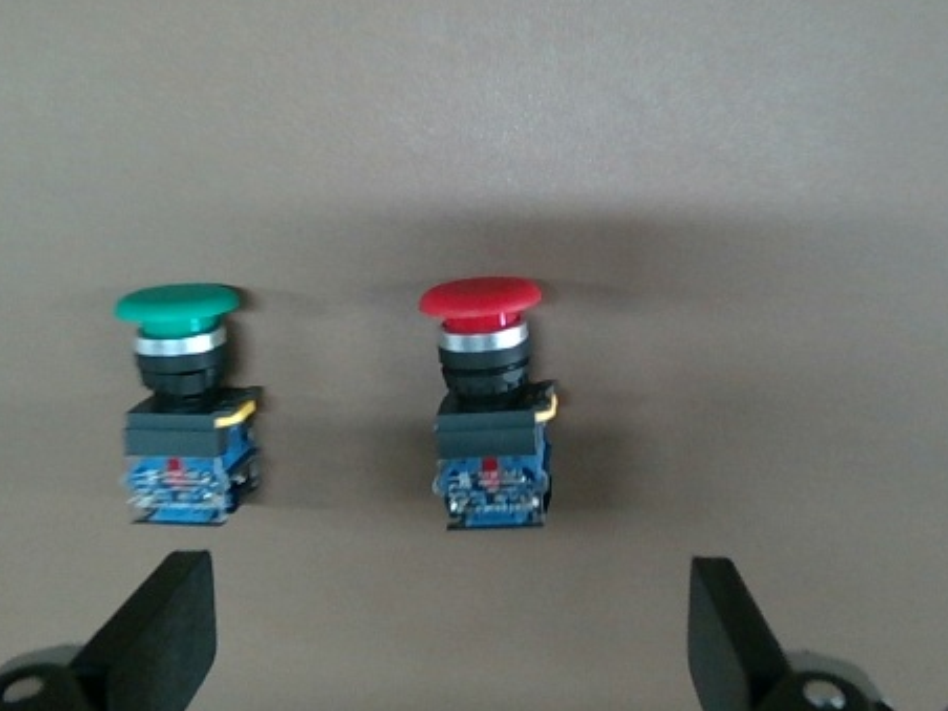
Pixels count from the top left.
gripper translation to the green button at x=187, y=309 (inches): left by 3.6, up by 1.6 and forward by 4.0
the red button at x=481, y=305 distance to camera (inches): 9.7
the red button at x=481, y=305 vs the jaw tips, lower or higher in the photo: higher
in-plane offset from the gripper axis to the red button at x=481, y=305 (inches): right by 0.1 and up by 1.7
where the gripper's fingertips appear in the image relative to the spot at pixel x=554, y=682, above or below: above
